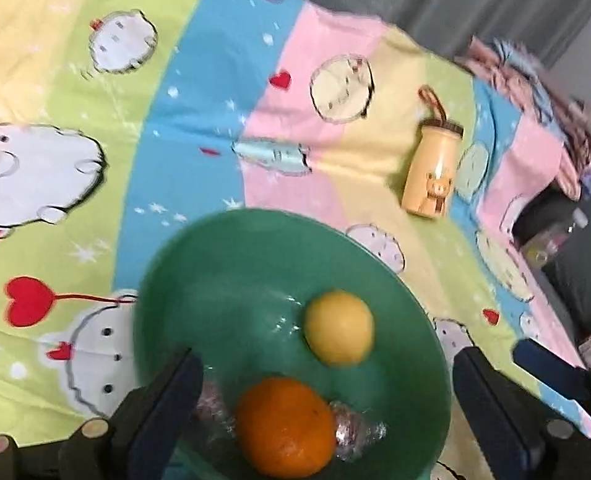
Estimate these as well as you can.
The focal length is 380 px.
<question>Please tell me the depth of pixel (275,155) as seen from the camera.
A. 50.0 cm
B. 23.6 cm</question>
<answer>A</answer>
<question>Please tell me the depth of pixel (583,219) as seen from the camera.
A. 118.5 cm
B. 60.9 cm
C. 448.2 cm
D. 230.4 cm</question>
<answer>B</answer>
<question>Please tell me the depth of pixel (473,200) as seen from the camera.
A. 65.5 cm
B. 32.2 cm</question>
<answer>A</answer>
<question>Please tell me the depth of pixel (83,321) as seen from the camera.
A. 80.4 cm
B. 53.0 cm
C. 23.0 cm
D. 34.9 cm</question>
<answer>C</answer>
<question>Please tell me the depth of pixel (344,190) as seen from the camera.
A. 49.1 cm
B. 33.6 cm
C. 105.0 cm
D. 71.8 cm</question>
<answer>A</answer>
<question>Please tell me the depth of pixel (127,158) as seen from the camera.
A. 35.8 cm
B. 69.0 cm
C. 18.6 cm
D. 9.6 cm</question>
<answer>A</answer>
